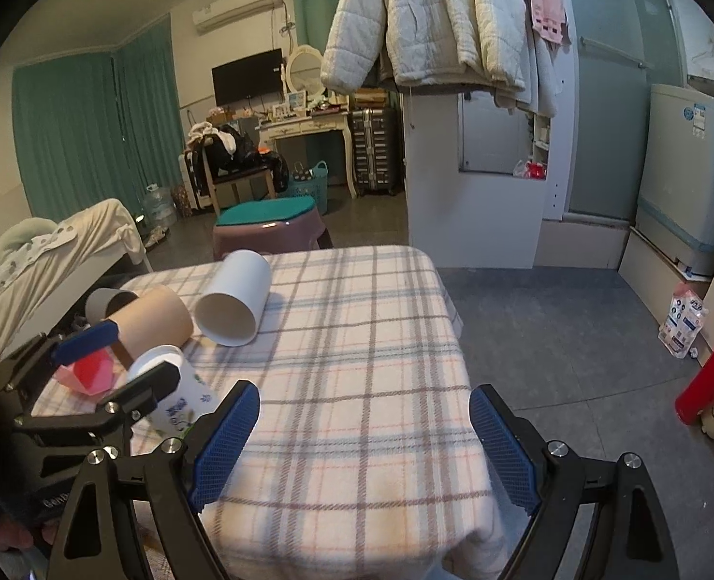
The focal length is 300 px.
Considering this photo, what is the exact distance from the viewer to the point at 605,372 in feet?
2.400

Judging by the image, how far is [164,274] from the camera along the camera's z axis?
48.0 cm

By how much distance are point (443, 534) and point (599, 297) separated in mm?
1421

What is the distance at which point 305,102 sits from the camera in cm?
217.0

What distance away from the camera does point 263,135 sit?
2.120 m

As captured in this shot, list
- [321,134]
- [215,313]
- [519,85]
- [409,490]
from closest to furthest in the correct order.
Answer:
[409,490], [215,313], [519,85], [321,134]

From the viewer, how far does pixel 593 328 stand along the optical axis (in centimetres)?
90.9

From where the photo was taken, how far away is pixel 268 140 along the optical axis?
2.144 m

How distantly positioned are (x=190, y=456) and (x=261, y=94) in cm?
297.9

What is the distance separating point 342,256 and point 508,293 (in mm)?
973

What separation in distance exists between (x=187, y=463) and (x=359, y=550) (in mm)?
142

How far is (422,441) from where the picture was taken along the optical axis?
19.4 centimetres

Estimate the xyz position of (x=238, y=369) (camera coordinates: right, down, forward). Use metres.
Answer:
(-0.120, 0.078, 0.276)

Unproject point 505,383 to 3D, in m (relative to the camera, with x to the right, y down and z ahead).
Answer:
(0.452, 0.280, 0.794)

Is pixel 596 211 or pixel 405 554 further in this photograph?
pixel 596 211

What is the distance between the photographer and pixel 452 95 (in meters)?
0.897

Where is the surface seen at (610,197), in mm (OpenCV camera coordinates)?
(1238, -476, 1019)

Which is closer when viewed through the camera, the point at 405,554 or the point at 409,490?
the point at 405,554

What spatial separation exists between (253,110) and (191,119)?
2.595ft

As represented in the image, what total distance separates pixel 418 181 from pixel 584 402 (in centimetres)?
100.5

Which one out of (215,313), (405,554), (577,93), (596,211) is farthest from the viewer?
(596,211)

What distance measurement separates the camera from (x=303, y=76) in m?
2.095

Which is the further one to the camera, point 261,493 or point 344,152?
point 344,152
